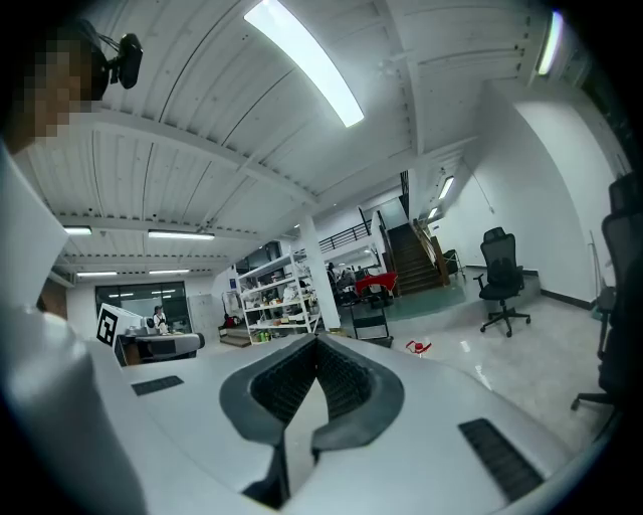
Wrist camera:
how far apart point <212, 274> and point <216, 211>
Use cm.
They're about 434.9 centimeters apart.
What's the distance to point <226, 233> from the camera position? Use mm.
Estimated at 3178 millimeters.
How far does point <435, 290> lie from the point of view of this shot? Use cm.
Approximately 310.3 centimeters.
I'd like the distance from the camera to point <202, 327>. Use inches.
Looks like 186.0 inches.
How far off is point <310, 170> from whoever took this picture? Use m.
Its depth is about 2.160 meters.
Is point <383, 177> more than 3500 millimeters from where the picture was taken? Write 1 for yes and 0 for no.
0
